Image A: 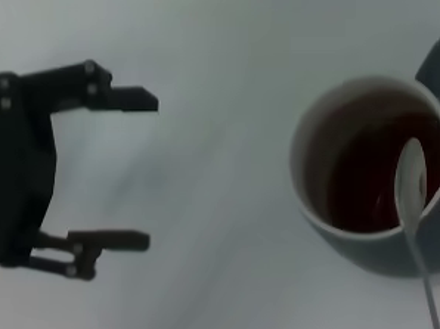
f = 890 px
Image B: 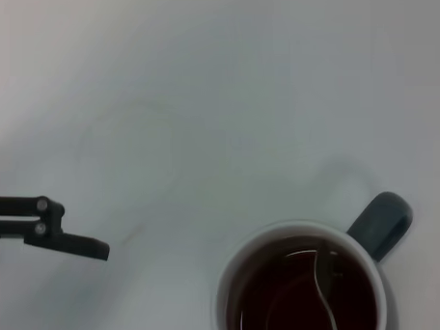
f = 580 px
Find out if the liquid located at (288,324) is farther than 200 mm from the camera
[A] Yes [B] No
[A]
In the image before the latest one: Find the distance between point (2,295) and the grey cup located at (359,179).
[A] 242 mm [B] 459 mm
[A]
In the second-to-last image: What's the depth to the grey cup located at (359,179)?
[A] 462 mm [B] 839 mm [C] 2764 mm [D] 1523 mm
[A]
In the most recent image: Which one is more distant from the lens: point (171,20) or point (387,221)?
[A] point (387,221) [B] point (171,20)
[B]
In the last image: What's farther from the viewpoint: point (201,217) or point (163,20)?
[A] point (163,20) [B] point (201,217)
[A]
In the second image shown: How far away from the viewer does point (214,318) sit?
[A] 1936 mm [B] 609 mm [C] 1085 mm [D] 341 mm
[D]
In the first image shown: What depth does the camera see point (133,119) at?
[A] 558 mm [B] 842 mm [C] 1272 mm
[A]
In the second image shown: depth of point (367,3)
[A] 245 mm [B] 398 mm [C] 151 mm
[B]
